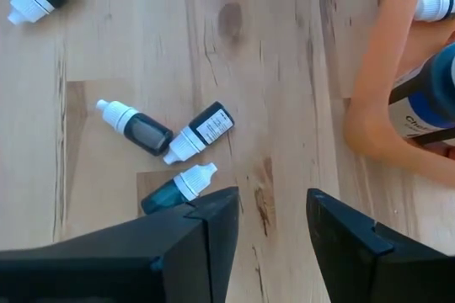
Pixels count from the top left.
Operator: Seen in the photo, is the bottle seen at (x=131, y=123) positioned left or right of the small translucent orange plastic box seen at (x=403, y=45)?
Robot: left
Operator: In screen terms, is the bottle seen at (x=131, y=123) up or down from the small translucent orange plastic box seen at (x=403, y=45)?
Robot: down
